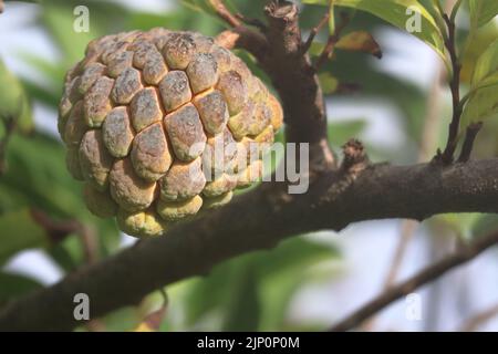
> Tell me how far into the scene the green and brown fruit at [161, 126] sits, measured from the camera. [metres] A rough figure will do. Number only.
0.49
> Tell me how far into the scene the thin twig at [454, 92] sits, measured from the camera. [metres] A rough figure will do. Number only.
0.51
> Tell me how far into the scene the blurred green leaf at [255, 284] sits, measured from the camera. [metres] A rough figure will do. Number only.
0.71
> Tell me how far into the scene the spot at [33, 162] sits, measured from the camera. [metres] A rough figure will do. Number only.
0.73
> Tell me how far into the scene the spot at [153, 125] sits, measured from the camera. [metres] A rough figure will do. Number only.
0.49
